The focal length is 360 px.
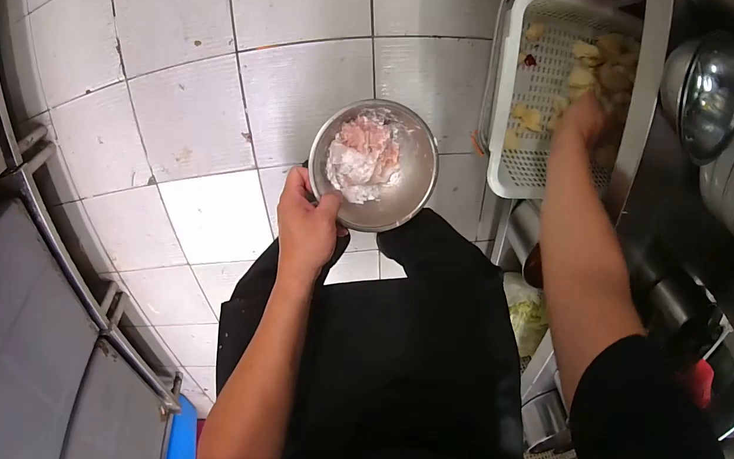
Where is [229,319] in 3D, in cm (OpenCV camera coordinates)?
(-19.5, 12.7, 47.6)

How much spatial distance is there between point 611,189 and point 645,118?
0.12m

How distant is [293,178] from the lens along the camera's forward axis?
16.14 inches

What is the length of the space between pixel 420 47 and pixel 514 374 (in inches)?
27.51

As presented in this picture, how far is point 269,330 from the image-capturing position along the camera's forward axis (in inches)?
14.62

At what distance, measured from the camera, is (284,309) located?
0.37 m

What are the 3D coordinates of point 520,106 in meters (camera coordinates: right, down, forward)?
(0.282, -0.231, 0.602)

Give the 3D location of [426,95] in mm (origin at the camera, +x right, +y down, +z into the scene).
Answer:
(140, -323, 821)

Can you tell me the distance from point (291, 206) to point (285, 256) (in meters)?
0.06

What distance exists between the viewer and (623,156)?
36.7 centimetres

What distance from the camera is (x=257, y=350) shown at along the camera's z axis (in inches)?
14.48

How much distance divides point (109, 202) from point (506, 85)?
1.09 meters

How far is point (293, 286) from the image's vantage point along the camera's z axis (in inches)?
14.83

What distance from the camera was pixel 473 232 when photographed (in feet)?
3.66

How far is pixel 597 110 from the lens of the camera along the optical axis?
464mm

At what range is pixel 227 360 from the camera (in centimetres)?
45.4

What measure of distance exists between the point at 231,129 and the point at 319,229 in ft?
1.92
